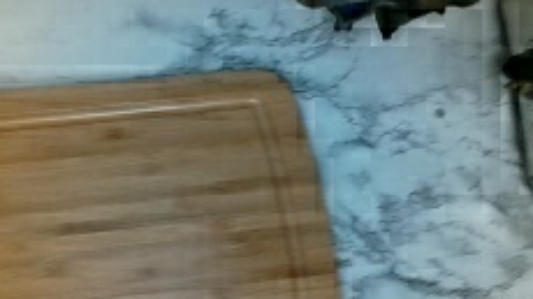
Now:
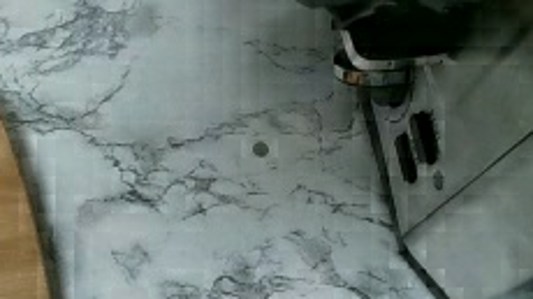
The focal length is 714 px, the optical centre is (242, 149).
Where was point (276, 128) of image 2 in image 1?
[450, 99]
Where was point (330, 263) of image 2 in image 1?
[479, 187]
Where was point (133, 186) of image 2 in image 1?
[360, 135]
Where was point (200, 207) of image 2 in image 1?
[401, 149]
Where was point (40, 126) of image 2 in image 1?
[305, 94]
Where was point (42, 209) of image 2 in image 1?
[311, 148]
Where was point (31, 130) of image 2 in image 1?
[299, 97]
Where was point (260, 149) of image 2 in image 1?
[439, 113]
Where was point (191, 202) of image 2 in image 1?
[395, 146]
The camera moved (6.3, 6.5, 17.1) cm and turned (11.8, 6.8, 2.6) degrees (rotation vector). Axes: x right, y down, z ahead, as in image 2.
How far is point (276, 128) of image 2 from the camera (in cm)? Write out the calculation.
Match in image 1: (450, 99)
Lens distortion: small
Without the rotation = (450, 99) rotated by (-11.8, -6.8, -2.6) degrees = (362, 239)
Disparity in y = 239 - 128 = 111 px
Pixels from centre = 239 - 149 = 90 px
Depth = (focal length · move down - pixels from centre · move ahead) / disparity = (714 · 6.5 - 90 · 17.1) / 111 = (4641 - 1539) / 111 = 3102 / 111 = 27.9 cm
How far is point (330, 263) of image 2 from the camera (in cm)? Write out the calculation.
Match in image 1: (479, 187)
Lens distortion: small
Without the rotation = (479, 187) rotated by (-11.8, -6.8, -2.6) degrees = (398, 326)
Disparity in x = 398 - 330 = 68 px
Pixels from centre = 398 - 242 = 156 px
Depth = (focal length · move right - pixels from centre · move ahead) / disparity = (714 · 6.3 - 156 · 17.1) / 68 = (4498.2 - 2667.6) / 68 = 1830.6 / 68 = 26.9 cm
